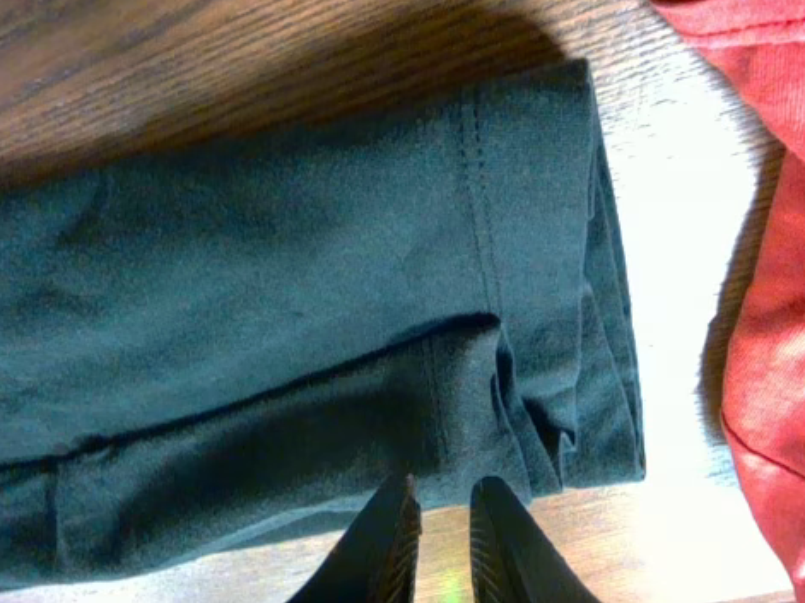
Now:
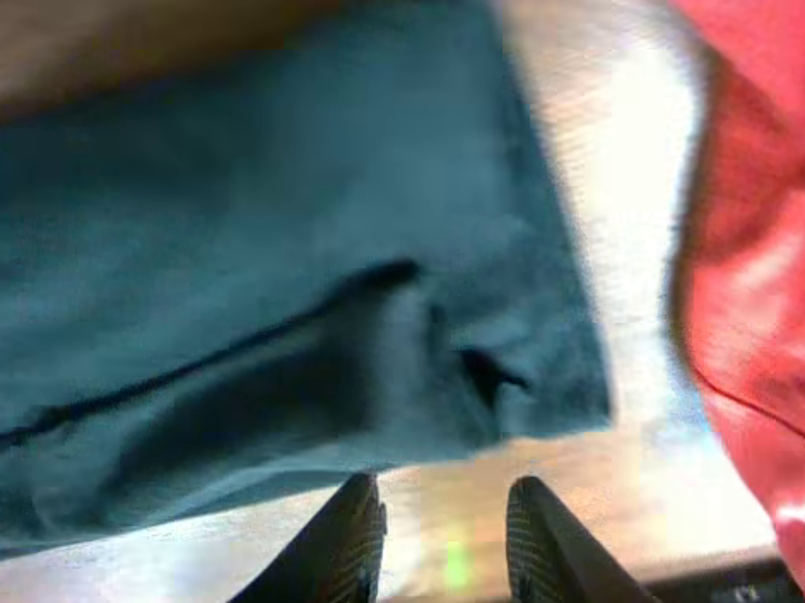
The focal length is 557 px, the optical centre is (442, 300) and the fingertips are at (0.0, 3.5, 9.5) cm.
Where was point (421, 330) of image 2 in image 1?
[493, 376]
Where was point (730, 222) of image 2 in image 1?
[778, 298]
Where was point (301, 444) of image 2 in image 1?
[363, 484]
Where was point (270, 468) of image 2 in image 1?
[317, 508]
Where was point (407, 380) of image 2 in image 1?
[480, 423]
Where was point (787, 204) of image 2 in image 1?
out of view
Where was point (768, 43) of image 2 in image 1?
out of view
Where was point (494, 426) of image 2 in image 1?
[555, 473]
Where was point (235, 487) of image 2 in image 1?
[267, 526]
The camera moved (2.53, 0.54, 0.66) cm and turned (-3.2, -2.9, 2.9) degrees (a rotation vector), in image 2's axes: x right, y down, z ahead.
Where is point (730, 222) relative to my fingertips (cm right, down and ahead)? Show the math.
Same point in image 1: (778, 298)
Lens distortion: small
Without the rotation = (778, 298) rotated by (3.2, 2.9, -2.9) degrees = (817, 248)
Parallax in x = 817 - 730 = 87 px
Pixels from centre = 817 - 442 = 375 px
Depth = (focal length * move right - pixels from centre * move ahead) / parallax = (557 * 2.53 - 375 * 0.66) / 87 = (1409.21 - 247.5) / 87 = 1161.71 / 87 = 13.4 cm
Right of the camera = (x - centre x) * depth / focal length = (730 - 442) * 13.4 / 557 = 6.9 cm
Down from the camera = (y - centre y) * depth / focal length = (222 - 300) * 13.4 / 557 = -1.9 cm
From the fingertips = (right, down, depth) - fingertips = (6.9, -1.9, 13.4) - (0.0, 3.5, 9.5) = (6.9, -5.4, 3.9) cm
Is that point where the fingertips would close? no
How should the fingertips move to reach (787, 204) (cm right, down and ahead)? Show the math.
Same point in image 1: out of view, so can't triangulate
Depth by eye ≈ 12.0 cm
Right of the camera = (x - centre x) * depth / focal length = (787 - 442) * 12.0 / 557 = 7.4 cm
Down from the camera = (y - centre y) * depth / focal length = (204 - 300) * 12.0 / 557 = -2.1 cm
From the fingertips = (right, down, depth) - fingertips = (7.4, -2.1, 12.0) - (0.0, 3.5, 9.5) = (7.4, -5.6, 2.5) cm
Is that point where the fingertips would close? no
